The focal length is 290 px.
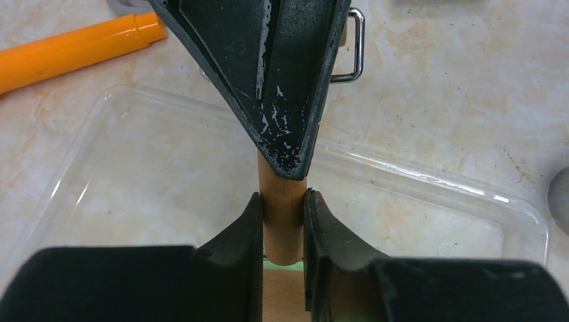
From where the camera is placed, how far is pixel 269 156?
0.377ft

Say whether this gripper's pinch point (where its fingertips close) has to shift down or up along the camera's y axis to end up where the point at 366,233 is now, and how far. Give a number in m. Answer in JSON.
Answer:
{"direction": "down", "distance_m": 0.037}

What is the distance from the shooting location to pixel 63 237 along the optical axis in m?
0.252

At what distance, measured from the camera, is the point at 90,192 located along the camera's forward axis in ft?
0.858

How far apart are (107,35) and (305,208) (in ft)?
0.899

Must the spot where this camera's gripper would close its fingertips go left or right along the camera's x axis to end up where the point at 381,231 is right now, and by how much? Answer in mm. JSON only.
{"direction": "right", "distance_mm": 72}

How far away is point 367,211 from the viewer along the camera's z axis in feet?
0.762

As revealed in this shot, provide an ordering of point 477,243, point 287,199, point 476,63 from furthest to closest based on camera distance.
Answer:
point 476,63 > point 477,243 > point 287,199

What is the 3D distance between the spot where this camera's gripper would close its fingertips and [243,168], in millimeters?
112

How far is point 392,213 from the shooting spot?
23.0 cm

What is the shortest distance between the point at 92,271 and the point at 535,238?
0.913ft

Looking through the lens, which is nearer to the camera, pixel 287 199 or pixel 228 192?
pixel 287 199

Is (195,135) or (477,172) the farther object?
(195,135)

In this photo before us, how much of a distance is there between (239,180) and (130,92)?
149 mm

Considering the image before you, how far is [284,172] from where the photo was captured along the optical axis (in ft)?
0.390

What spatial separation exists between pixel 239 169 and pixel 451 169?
176mm

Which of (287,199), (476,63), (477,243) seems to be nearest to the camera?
(287,199)

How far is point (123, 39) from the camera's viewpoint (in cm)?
27.7

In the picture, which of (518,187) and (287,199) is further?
(518,187)

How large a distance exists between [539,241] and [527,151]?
7.1cm

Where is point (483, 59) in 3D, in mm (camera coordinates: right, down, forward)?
(176, -92, 260)

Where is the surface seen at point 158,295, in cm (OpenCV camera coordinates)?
(-1.5, 1.6, 3.4)

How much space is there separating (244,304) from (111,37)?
301mm

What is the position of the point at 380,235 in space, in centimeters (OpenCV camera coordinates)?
(7.1, 5.8, 22.6)

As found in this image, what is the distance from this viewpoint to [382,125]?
0.251 metres

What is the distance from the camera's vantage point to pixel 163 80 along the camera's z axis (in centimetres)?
28.8

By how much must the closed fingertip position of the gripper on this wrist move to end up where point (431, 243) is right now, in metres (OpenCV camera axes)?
(0.109, 0.044, 0.071)
